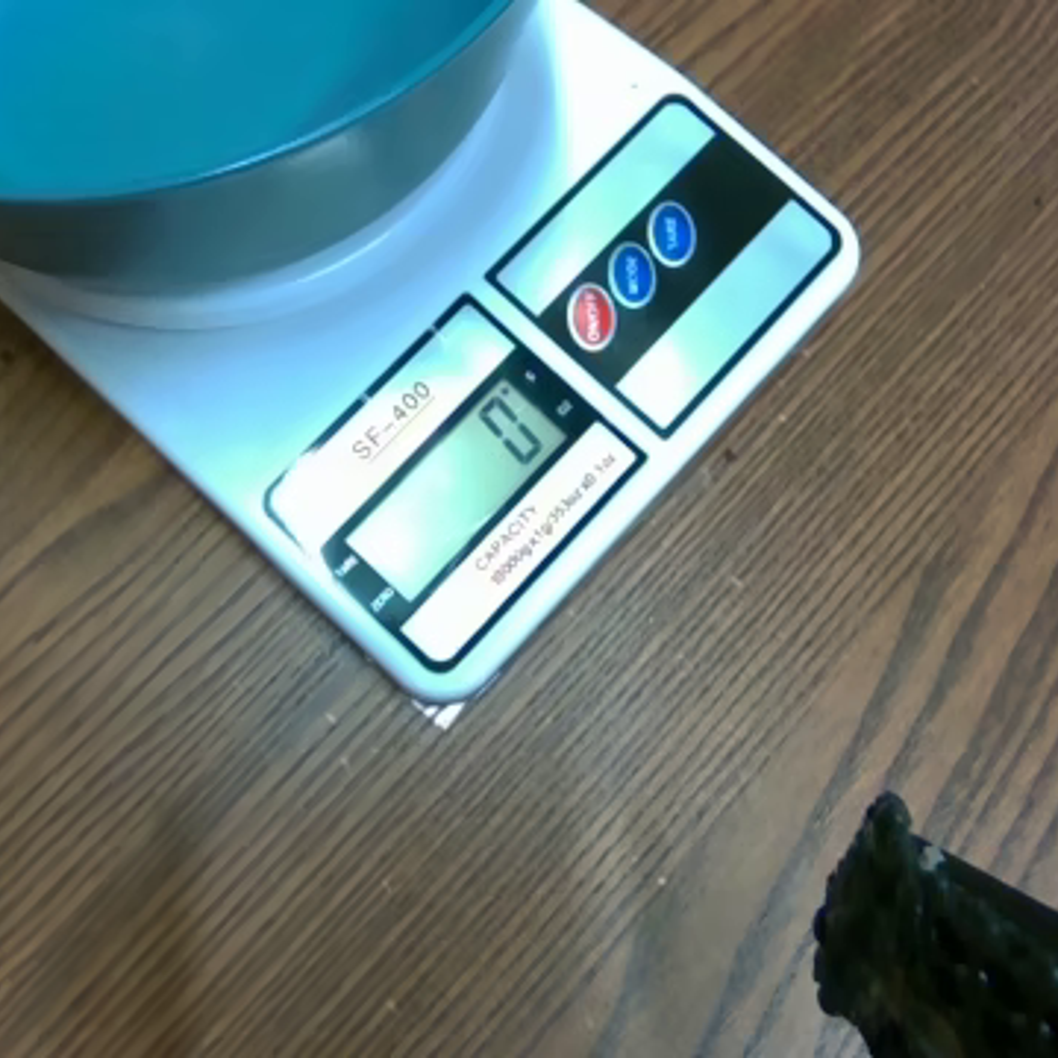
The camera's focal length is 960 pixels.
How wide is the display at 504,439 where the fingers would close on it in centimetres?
2.0 centimetres
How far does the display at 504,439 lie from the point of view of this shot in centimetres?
21.2 centimetres
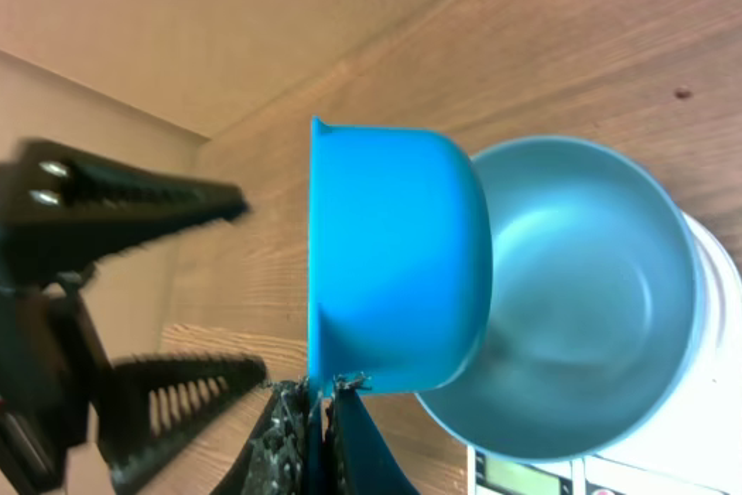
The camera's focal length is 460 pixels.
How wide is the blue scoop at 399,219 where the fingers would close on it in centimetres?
4.2 centimetres
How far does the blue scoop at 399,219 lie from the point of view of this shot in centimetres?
10.0 centimetres
